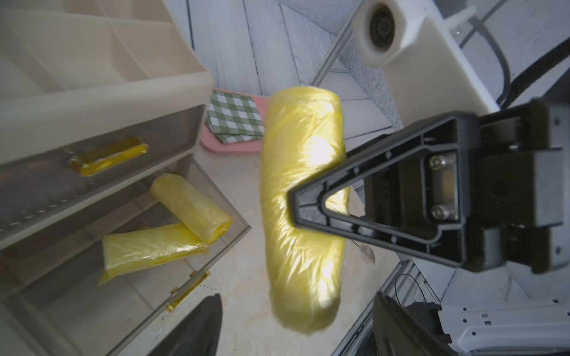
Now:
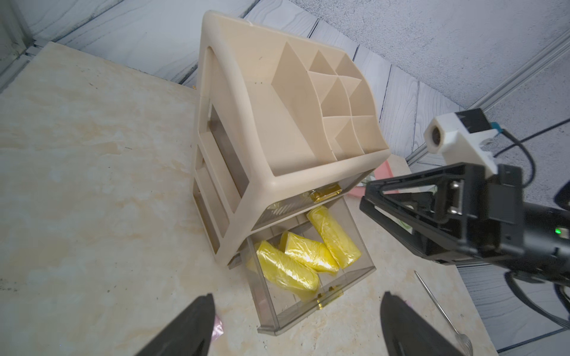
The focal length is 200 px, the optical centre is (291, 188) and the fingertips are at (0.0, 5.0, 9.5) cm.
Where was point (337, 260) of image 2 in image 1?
[199, 236]
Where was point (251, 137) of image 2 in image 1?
out of view
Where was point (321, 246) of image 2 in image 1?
[175, 228]
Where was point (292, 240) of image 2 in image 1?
[115, 245]
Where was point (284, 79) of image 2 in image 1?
out of view
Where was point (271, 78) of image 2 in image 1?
out of view
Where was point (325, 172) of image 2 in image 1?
[39, 112]
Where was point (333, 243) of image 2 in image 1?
[188, 216]
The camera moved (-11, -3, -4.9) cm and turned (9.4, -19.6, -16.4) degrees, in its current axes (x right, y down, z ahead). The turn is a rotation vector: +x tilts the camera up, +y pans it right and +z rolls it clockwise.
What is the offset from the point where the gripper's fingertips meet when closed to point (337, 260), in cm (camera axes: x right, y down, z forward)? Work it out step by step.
Match in image 1: (199, 236)
Lens distortion: small
With the camera's turn undone = (199, 236) rotated by (-9.4, 19.6, 16.4) degrees = (257, 248)
Disparity in x = 257 − 337 = -80 px
Pixels from centre = 257 − 291 = -34 px
Depth = (focal length × move right − pixels from centre × move ahead) ÷ disparity = (200 × (-11) − (-34) × (-4.9)) ÷ (-80) = (-2200 − 166.6) ÷ (-80) = -2366.6 ÷ (-80) = 29.6 cm
Right of the camera ≈ 6.7 cm
Down from the camera ≈ 10.0 cm
From the fingertips = (right, down, depth) − fingertips = (6.7, 10.0, 29.6) − (0.0, 5.0, 9.5) = (6.7, 5.0, 20.1) cm
Between the fingers? no
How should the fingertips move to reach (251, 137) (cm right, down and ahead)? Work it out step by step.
Match in image 1: out of view, so can't triangulate
Depth by eye ≈ 15.8 cm
Right of the camera ≈ -3.2 cm
Down from the camera ≈ -3.8 cm
From the fingertips = (right, down, depth) − fingertips = (-3.2, -3.8, 15.8) − (0.0, 5.0, 9.5) = (-3.2, -8.8, 6.3) cm
Between the fingers? no
